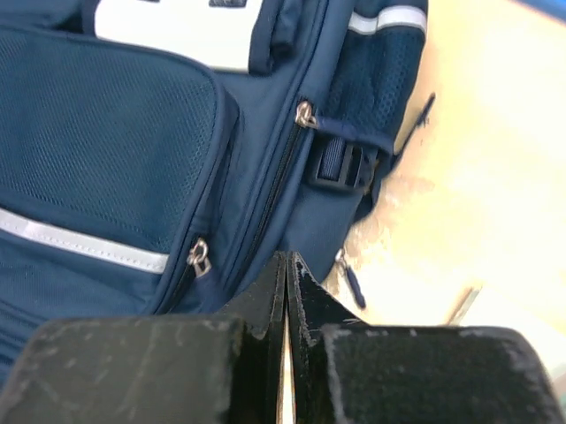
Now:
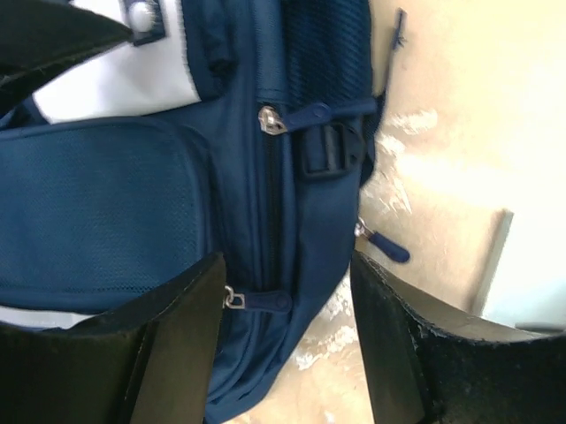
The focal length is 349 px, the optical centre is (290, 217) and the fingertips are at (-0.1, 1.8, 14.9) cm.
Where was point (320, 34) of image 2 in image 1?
[371, 68]
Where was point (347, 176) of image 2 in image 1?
[348, 197]
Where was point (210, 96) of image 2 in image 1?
[259, 71]
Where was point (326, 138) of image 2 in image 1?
[345, 155]
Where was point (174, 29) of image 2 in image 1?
[252, 3]
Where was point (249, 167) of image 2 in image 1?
[270, 144]
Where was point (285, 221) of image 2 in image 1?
[281, 208]
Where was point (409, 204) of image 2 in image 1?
[390, 253]
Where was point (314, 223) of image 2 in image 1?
[303, 227]
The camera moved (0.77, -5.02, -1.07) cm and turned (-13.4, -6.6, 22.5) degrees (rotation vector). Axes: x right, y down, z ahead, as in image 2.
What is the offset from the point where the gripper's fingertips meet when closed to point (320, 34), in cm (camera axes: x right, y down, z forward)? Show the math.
In image 1: (371, 68)
Lens distortion: small
Corrected for the turn = (371, 68) rotated by (13.4, 6.6, -22.5) degrees = (336, -79)
Disparity in y = -79 - 34 = -113 px
Pixels from centre = -79 - 217 = -296 px
Depth = (focal length * move down - pixels from centre * move ahead) / disparity = (349 * (-5.02) - (-296) * (-1.07)) / (-113) = (-1751.98 - 316.72) / (-113) = -2068.7 / (-113) = 18.3 cm
Right of the camera = (x - centre x) * depth / focal length = (320 - 290) * 18.3 / 349 = 1.6 cm
Down from the camera = (y - centre y) * depth / focal length = (34 - 217) * 18.3 / 349 = -9.6 cm
From the fingertips = (right, down, depth) - fingertips = (1.6, -9.6, 18.3) - (-0.1, 1.8, 14.9) = (1.7, -11.4, 3.4) cm
Between the fingers? no
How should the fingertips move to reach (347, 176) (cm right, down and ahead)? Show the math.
In image 1: (348, 197)
Lens distortion: small
Corrected for the turn = (348, 197) rotated by (13.4, 6.6, -22.5) degrees = (364, 82)
Disparity in y = 82 - 176 = -94 px
Pixels from centre = 82 - 217 = -135 px
Depth = (focal length * move down - pixels from centre * move ahead) / disparity = (349 * (-5.02) - (-135) * (-1.07)) / (-94) = (-1751.98 - 144.45) / (-94) = -1896.43 / (-94) = 20.2 cm
Right of the camera = (x - centre x) * depth / focal length = (347 - 290) * 20.2 / 349 = 3.3 cm
Down from the camera = (y - centre y) * depth / focal length = (176 - 217) * 20.2 / 349 = -2.4 cm
From the fingertips = (right, down, depth) - fingertips = (3.3, -2.4, 20.2) - (-0.1, 1.8, 14.9) = (3.4, -4.2, 5.3) cm
Between the fingers? no
